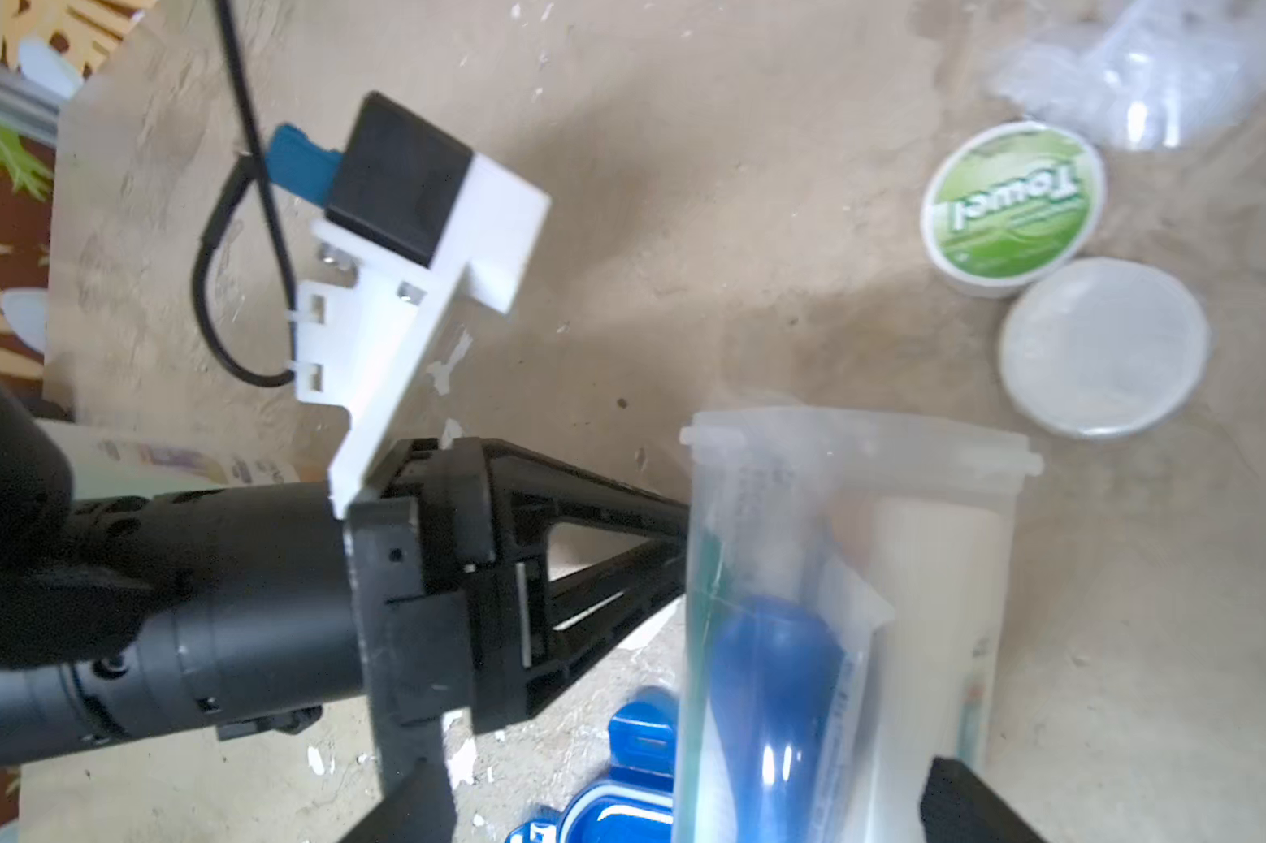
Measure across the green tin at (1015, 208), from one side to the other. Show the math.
Actual span ≈ 4.5 cm
Edges: (968, 141), (1056, 267)
Span in the image = √((1056 − 968)² + (267 − 141)²) = 154 px
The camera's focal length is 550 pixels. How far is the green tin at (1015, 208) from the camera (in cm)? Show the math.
Depth = focal length × actual span / span in the image = 550 × 4.5 / 154 = 16.1 cm
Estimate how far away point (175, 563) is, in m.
0.125
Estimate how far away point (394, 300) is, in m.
0.140
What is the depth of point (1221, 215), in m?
0.147
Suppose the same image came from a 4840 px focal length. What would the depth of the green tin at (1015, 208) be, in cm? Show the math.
Depth = focal length × actual span / span in the image = 4840 × 4.5 / 154 = 141.4 cm
